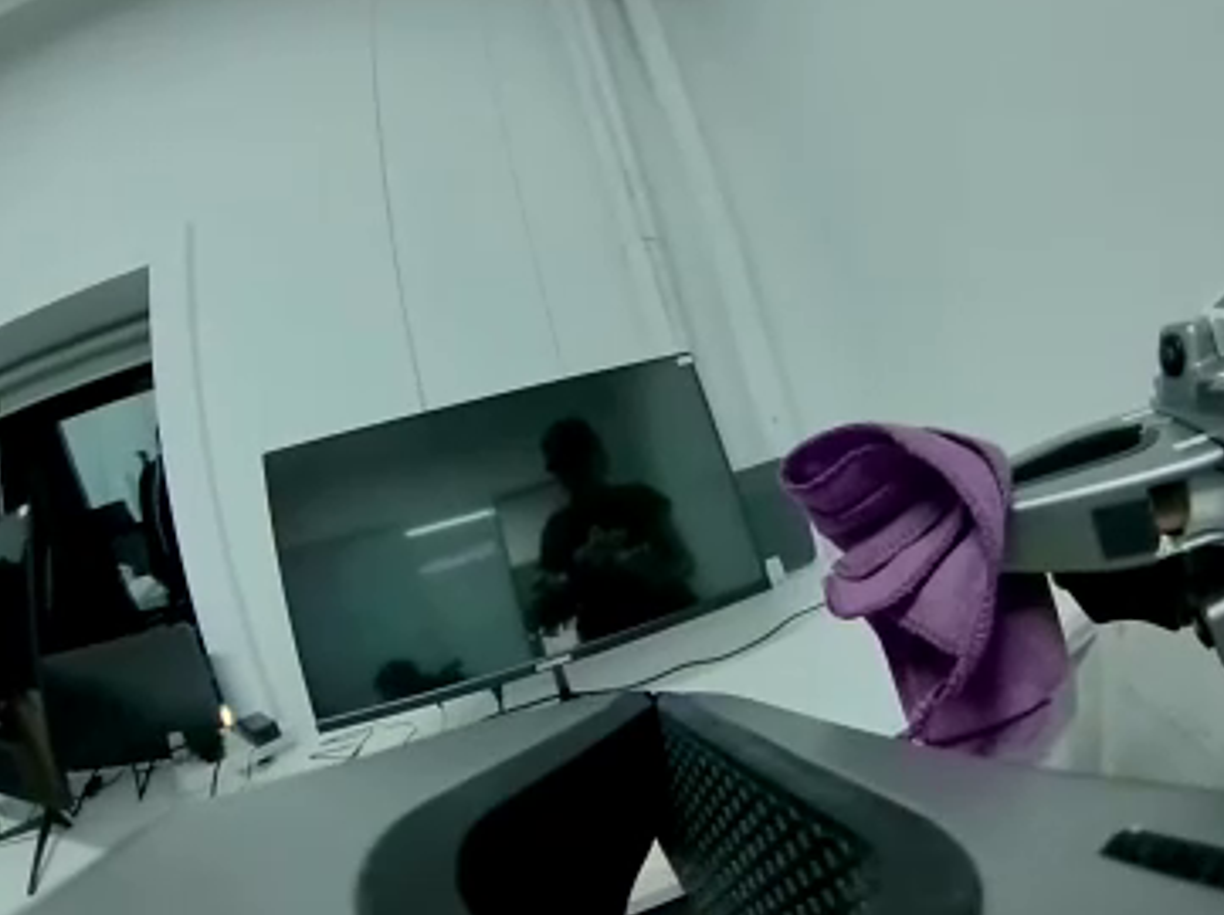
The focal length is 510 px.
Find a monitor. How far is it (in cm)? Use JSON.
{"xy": [462, 547], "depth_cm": 62.3}
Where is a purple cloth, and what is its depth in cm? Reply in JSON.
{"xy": [930, 571], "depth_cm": 15.6}
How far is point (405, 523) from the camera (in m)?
0.613
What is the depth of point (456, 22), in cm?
115.4
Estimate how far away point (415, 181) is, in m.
1.069
